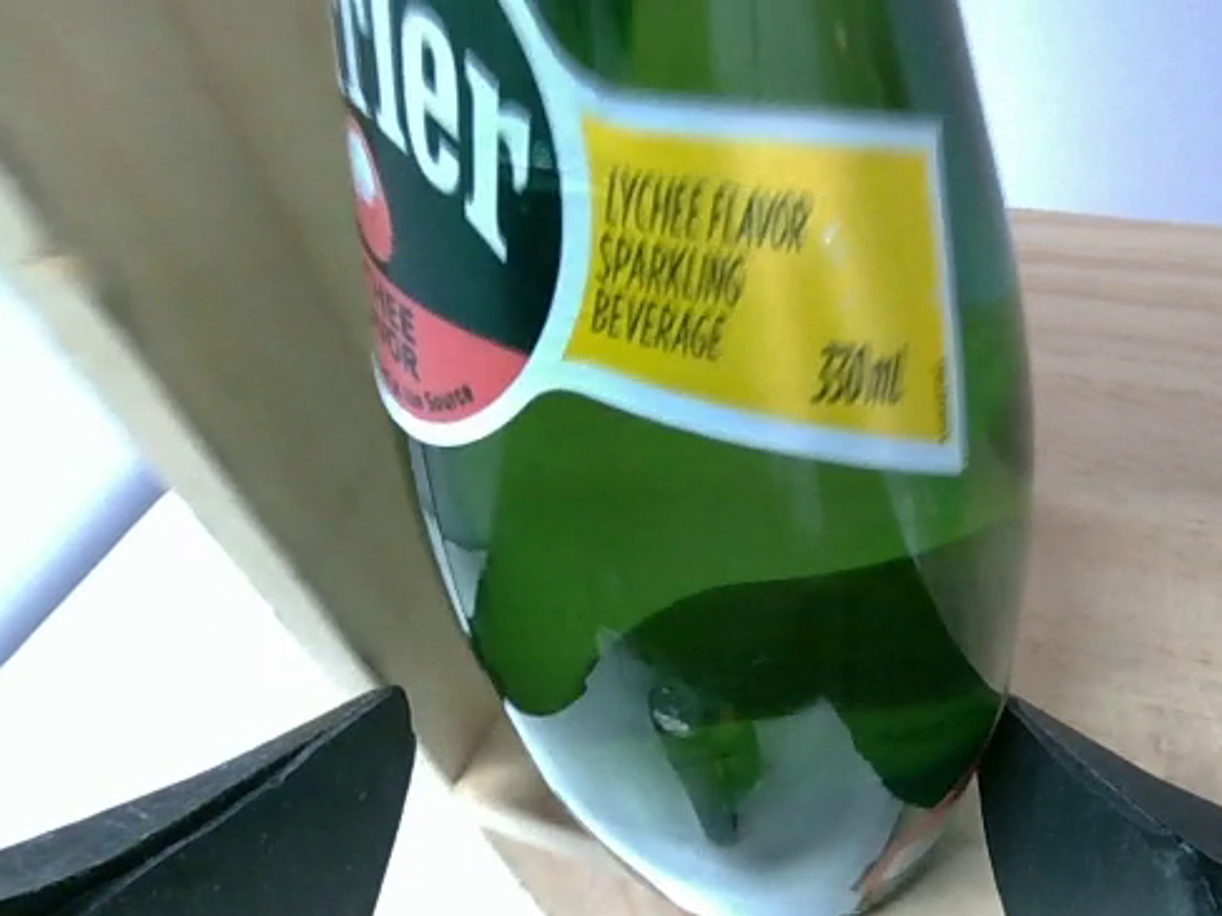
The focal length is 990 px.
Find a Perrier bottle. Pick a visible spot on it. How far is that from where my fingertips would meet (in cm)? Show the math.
Where the fingertips would meet: pixel (688, 717), depth ≈ 14.9 cm
Perrier bottle: pixel (698, 347), depth ≈ 7.4 cm
Forward = object depth - fingertip depth = 7.4 - 14.9 = -7.5 cm
Right of the fingertips ≈ 0.3 cm
Down from the fingertips ≈ -3.7 cm
Total distance = √(forward² + right² + down²) = √((-7.5)² + 0.3² + (-3.7)²) = 8.4 cm
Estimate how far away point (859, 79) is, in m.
0.07
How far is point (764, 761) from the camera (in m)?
0.10
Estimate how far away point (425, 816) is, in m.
0.41
